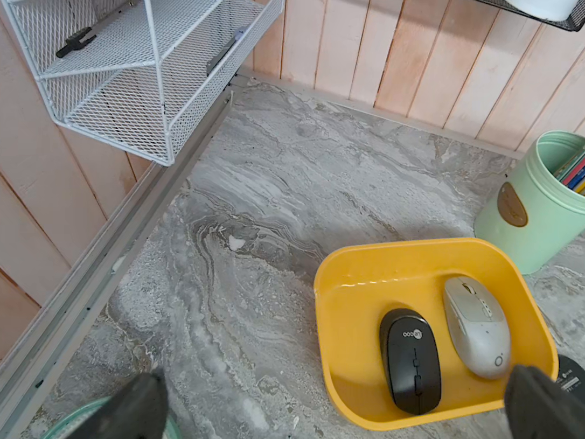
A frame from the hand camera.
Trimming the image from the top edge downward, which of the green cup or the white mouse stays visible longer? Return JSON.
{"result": "the white mouse"}
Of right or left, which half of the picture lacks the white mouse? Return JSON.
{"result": "left"}
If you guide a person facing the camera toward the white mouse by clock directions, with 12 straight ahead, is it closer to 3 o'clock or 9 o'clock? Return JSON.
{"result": "9 o'clock"}
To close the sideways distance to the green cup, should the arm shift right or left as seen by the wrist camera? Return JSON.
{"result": "right"}
